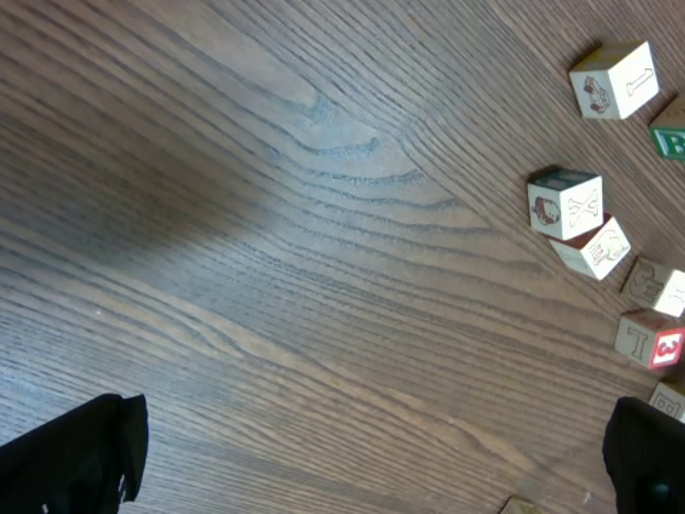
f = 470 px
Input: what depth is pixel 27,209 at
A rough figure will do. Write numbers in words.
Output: two hundred five millimetres
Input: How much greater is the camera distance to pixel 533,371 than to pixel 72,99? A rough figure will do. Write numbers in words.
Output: one hundred forty millimetres
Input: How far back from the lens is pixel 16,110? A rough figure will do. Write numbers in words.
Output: one hundred ninety-three millimetres
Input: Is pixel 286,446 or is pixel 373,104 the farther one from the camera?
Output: pixel 286,446
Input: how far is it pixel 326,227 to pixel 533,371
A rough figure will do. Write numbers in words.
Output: two hundred millimetres
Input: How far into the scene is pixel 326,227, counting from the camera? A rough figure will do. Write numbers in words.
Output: two hundred fifty-one millimetres
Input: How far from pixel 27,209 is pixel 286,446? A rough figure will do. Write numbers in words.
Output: one hundred eighty-nine millimetres
